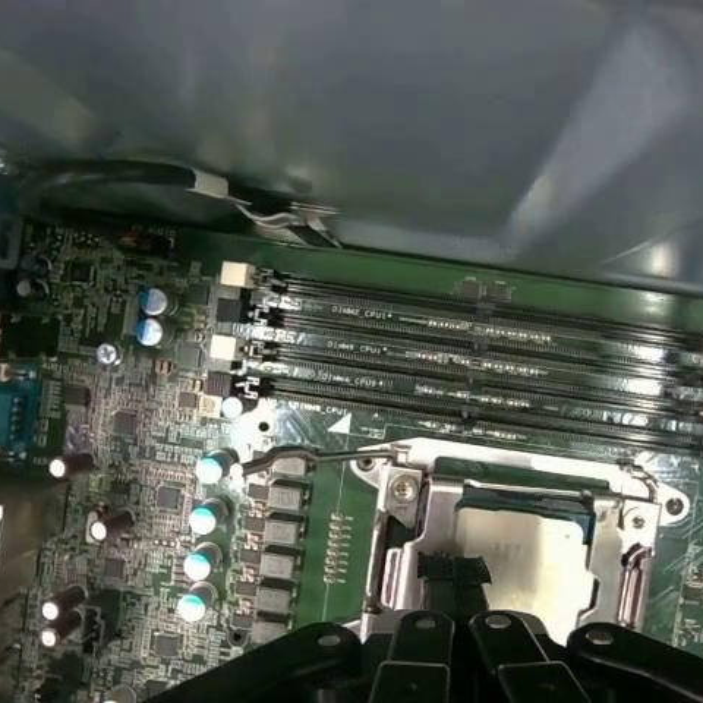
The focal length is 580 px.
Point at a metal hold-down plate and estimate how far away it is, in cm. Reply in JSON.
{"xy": [561, 530], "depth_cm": 16.9}
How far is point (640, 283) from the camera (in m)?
0.171
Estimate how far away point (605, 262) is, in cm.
15.2
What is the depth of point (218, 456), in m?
0.174
